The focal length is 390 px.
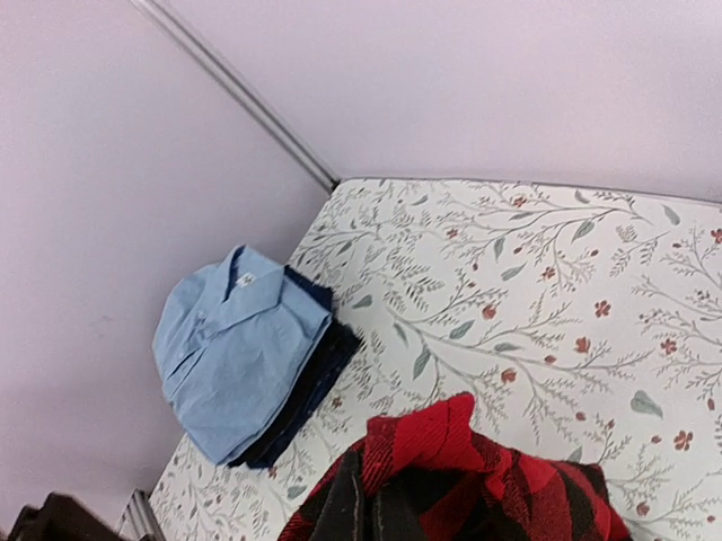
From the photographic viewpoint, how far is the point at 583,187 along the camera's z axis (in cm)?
38.7

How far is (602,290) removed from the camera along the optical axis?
1.027 ft

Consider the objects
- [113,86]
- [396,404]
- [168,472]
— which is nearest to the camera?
[396,404]

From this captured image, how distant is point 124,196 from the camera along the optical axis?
508 millimetres

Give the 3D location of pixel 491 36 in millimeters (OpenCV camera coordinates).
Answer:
(119, -215, 299)

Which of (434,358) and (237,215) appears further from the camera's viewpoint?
(237,215)

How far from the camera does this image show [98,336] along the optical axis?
1.663ft

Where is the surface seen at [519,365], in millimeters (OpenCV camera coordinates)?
(145, 90, 328)

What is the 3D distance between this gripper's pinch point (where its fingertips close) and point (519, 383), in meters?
0.271

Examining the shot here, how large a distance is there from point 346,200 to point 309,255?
116 millimetres

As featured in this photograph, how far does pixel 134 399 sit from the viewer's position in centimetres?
55.7

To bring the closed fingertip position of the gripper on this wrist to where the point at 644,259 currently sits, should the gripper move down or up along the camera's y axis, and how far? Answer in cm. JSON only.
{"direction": "up", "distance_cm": 6.1}

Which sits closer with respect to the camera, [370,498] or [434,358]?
[370,498]

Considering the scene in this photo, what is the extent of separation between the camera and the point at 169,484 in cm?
52.4

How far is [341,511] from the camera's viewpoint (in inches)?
2.56

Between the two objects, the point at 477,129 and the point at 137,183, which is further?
the point at 137,183

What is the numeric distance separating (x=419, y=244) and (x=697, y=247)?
334 millimetres

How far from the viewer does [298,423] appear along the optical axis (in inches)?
17.16

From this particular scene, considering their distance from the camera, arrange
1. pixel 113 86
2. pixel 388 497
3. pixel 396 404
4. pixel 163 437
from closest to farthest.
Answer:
pixel 388 497 → pixel 396 404 → pixel 113 86 → pixel 163 437

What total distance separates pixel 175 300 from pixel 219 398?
0.193 m

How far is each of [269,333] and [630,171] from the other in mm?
436

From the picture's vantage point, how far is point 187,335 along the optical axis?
1.576ft

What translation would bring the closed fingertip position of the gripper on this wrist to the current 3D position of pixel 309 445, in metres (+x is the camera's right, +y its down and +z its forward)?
(-0.064, 0.156, 0.324)

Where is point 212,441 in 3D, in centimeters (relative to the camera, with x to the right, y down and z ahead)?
(-17.4, 20.0, 39.2)

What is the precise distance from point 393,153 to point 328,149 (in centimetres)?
14.2

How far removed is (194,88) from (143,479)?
0.718 m

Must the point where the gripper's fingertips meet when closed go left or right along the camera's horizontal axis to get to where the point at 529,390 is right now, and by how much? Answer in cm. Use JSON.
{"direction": "right", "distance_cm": 14.7}
